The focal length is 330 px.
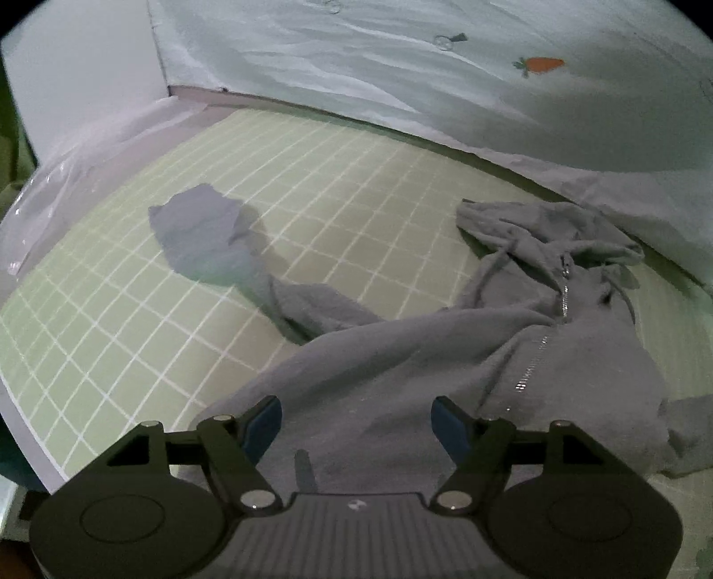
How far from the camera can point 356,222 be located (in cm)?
35.1

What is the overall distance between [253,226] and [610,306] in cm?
39.6

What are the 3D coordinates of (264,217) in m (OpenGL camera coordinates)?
(-0.105, 0.116, -0.348)

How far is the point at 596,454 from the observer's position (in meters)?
0.067

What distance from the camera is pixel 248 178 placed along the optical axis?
0.397 metres

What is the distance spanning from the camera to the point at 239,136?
48.4 centimetres

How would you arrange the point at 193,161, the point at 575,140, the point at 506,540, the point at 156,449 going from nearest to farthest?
the point at 506,540, the point at 156,449, the point at 575,140, the point at 193,161

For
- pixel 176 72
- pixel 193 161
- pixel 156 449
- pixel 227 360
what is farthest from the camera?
pixel 176 72

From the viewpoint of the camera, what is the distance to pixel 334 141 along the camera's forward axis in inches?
18.63

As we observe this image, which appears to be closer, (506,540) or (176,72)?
(506,540)

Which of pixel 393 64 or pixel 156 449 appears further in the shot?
pixel 393 64

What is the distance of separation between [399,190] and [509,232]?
5.79 inches

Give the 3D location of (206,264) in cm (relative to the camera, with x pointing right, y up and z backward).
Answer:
(-15.0, 5.6, -30.2)

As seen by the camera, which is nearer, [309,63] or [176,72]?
[309,63]

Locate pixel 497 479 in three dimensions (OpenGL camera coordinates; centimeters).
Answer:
(3.2, -3.7, -6.6)

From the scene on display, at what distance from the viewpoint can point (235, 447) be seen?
0.079 metres

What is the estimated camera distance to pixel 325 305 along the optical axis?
0.909 feet

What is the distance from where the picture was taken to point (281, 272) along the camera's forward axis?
11.89 inches

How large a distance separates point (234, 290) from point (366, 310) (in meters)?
0.121

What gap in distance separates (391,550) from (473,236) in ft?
1.182

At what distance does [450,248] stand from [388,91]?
0.316 meters

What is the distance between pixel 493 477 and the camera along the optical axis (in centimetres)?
6.6

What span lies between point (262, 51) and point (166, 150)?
259 millimetres
